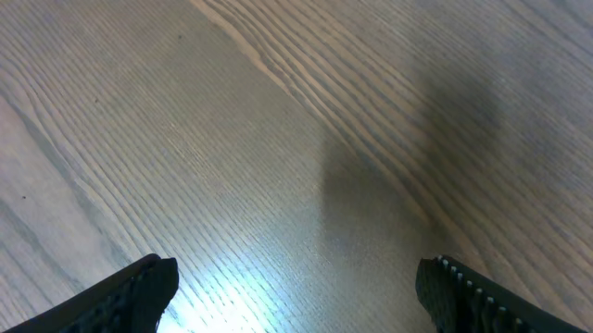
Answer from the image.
<question>how far is it the spot at pixel [11, 238] to the spot at pixel [221, 283]
(1) 33.3 cm (2) 18.9 cm (3) 58.8 cm</question>
<answer>2</answer>
<question>What's the depth of the spot at pixel [551, 245] in this frame?
(1) 168.3 cm (2) 85.9 cm (3) 22.4 cm (4) 43.9 cm</question>
<answer>3</answer>
<question>what is distance between the spot at pixel [428, 90] and the spot at pixel [551, 245]
(1) 25.2 cm (2) 15.2 cm</question>
<answer>2</answer>
<question>Find the distance between the spot at pixel [221, 283] and the camera.
(1) 112.0 cm (2) 10.8 cm (3) 51.3 cm (4) 23.5 cm</question>
<answer>4</answer>
<question>How far would I have to move to get from the spot at pixel [543, 162] to the spot at pixel [105, 248] in a straight line?
(1) 36.3 cm (2) 20.9 cm</question>
<answer>1</answer>
<question>Does the spot at pixel [105, 248] sit beyond the 10 cm mark from the camera?
(1) Yes (2) No</question>
<answer>1</answer>
